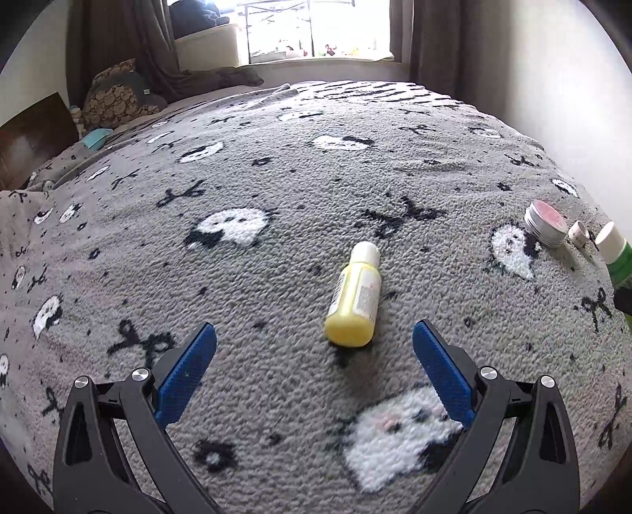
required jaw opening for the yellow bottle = 2.9 cm
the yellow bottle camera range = 14.7 cm
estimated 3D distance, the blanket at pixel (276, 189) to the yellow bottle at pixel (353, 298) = 18.5 cm
